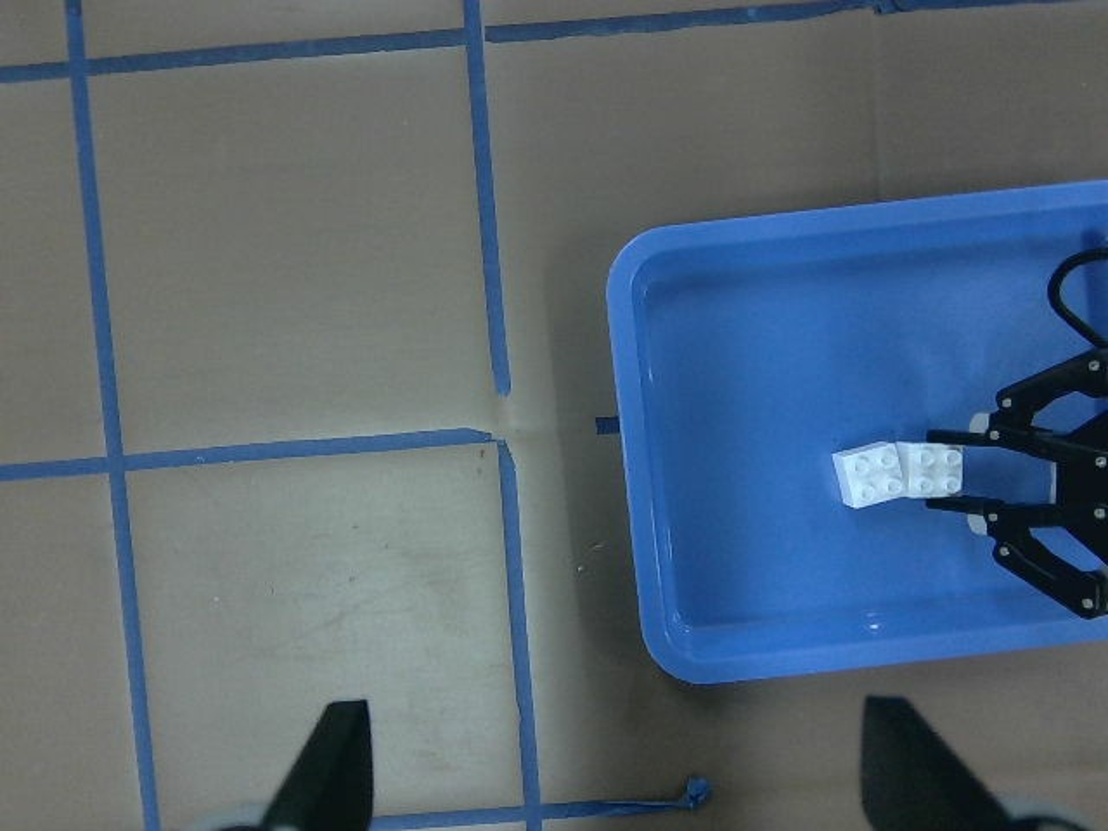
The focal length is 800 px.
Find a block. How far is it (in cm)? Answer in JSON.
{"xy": [871, 476], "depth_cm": 47.4}
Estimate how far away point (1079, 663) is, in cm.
49.7
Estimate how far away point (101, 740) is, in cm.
50.3
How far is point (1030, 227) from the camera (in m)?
0.480
